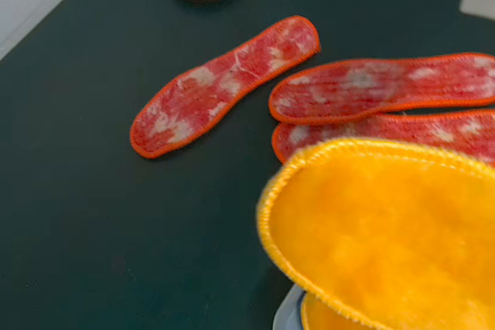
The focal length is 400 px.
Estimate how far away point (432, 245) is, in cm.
18.3
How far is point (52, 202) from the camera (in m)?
0.427
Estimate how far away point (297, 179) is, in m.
0.165
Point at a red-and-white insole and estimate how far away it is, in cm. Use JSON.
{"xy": [484, 134], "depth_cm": 38.3}
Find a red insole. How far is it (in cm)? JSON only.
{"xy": [201, 95], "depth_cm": 44.0}
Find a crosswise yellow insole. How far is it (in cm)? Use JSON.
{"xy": [422, 242], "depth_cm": 18.2}
